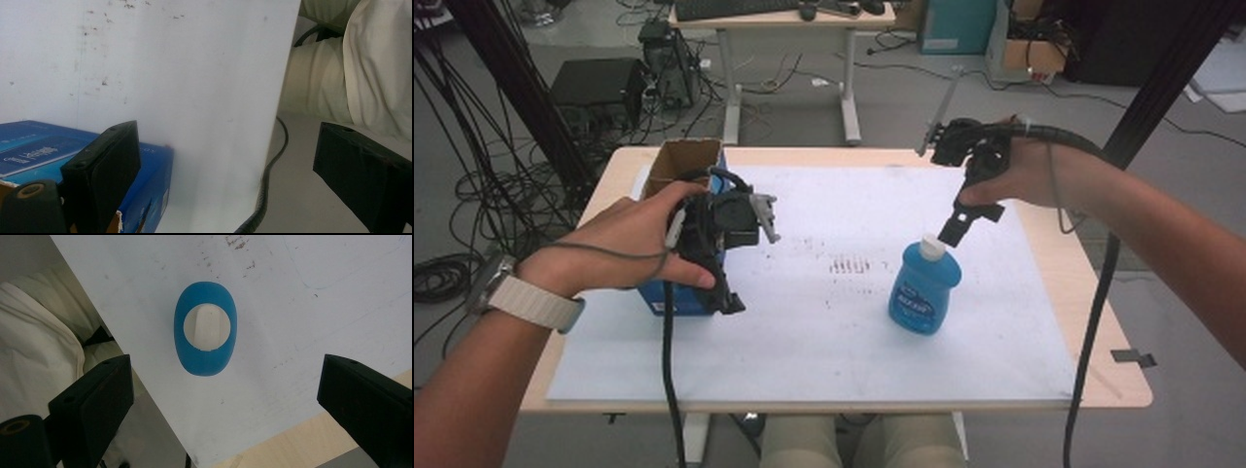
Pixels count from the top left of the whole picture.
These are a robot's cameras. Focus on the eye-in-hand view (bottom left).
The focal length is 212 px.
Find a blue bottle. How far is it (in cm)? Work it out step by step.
Position in the image: (204, 361)
Edges: (205, 282), (205, 375)
Apparent size = 375 - 282 = 93 px
True size ≈ 8.0 cm
Depth = focal length · true size / apparent size = 212 · 8.0 / 93 = 18.2 cm
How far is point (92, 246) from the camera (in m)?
0.308
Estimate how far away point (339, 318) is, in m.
0.340
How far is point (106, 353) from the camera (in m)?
0.495
